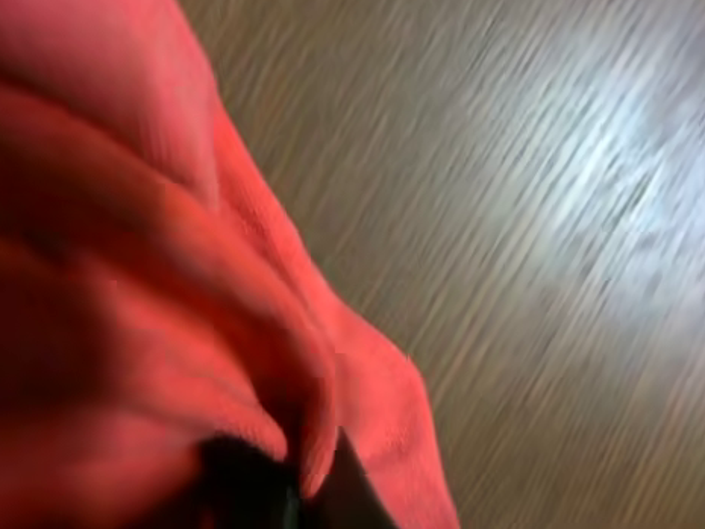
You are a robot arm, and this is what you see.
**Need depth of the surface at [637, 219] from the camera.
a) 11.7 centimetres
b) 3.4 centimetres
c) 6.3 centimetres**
a

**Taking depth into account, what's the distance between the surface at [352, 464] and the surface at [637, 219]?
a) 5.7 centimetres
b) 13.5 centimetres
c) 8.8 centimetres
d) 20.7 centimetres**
c

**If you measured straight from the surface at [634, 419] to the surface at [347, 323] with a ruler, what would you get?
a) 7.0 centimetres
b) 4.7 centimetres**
a

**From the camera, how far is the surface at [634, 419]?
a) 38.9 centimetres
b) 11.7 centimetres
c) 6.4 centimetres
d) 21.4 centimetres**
b

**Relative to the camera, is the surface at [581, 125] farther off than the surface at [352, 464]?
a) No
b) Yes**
b

